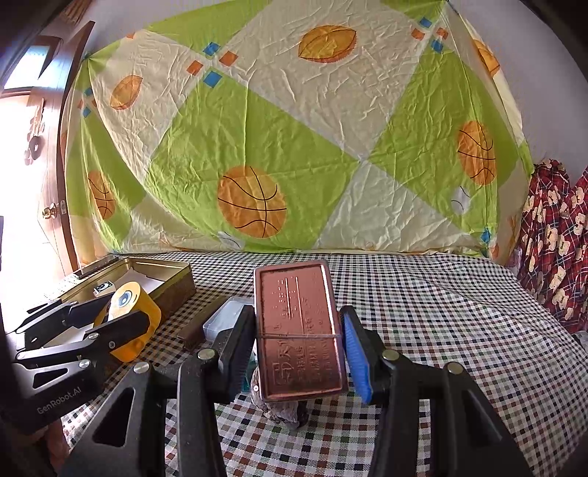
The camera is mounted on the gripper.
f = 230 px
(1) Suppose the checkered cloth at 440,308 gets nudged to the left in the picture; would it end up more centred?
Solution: yes
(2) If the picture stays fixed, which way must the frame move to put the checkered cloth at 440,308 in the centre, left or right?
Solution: right
